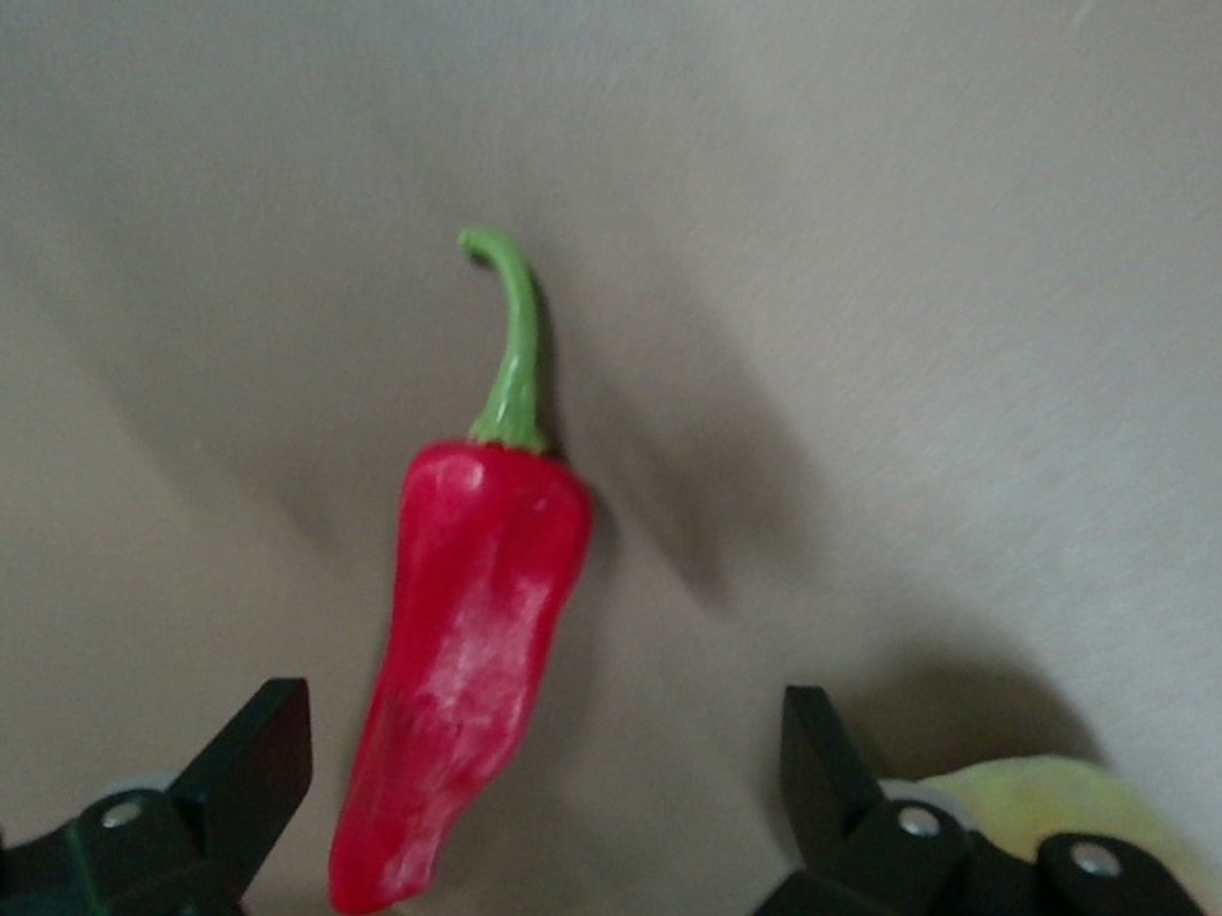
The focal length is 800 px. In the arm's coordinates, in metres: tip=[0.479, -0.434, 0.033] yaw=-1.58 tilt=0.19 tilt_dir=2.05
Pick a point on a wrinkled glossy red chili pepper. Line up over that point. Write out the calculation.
Wrinkled glossy red chili pepper: pixel (462, 673)
Spot straight below the gripper: (580, 655)
Error right in the image ≈ -0.018 m
Error up in the image ≈ 0.012 m, after correcting for the viewing angle (in raw pixels, the point is below the landing spot)
Image right, in the arm's axes = (cos(yaw), sin(yaw)) = (cos(-1.58), sin(-1.58)) = (-0.009, -1.000)
Image up, in the arm's axes = (-sin(yaw), cos(yaw)) = (1.000, -0.009)
Move = error right × image right + error up × image up = -0.018 × (-0.009, -1.000) + 0.012 × (1.000, -0.009) = (0.012, 0.018) m
New position = tip + move = (0.479, -0.434) + (0.012, 0.018) = (0.491, -0.416) m
Distance to move = √(0.012² + 0.018²) = 0.022 m
Lined up to begin with (within 0.02 m)? 0.022 ≥ 0.02, so no
